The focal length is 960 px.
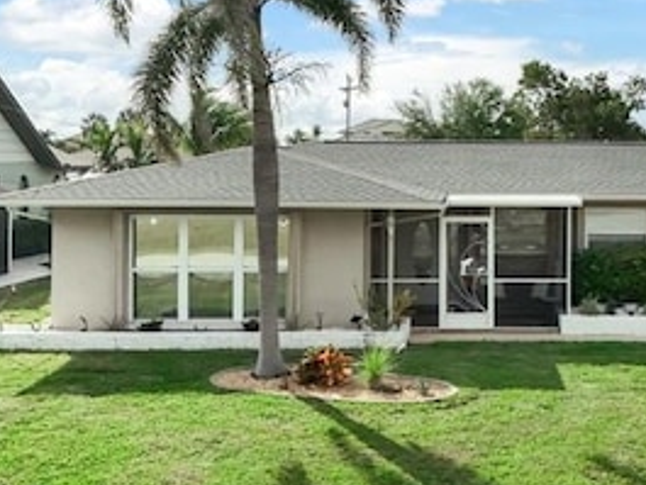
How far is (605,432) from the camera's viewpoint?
10987 millimetres

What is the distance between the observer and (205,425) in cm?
1201

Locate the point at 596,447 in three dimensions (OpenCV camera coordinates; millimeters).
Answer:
(3050, 2310, 10430)

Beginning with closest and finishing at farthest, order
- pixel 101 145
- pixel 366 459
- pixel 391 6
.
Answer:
pixel 366 459 < pixel 391 6 < pixel 101 145

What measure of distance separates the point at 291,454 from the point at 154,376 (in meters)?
4.94

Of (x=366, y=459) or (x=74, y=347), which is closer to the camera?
(x=366, y=459)

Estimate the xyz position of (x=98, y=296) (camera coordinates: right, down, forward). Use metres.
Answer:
(-4.12, 1.00, 19.16)

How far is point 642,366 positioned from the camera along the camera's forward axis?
14.8 metres

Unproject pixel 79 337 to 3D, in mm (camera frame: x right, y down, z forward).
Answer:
(-4214, 1679, 18112)

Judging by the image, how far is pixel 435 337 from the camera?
18.1 m

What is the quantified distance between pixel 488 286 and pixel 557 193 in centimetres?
242

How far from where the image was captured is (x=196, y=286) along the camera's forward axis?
1888cm

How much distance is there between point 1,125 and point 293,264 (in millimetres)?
18913

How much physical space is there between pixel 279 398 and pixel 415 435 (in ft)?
8.75

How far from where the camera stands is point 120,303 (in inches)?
753

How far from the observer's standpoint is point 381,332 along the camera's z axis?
56.5 feet

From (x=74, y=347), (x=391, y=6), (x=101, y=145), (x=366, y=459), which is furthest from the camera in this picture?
(x=101, y=145)

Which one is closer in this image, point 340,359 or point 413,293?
point 340,359

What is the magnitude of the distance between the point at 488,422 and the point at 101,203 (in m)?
9.39

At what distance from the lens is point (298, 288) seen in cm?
1835

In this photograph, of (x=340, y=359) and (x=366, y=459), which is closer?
(x=366, y=459)

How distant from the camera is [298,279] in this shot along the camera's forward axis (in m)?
18.3

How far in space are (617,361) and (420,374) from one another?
3.39 metres
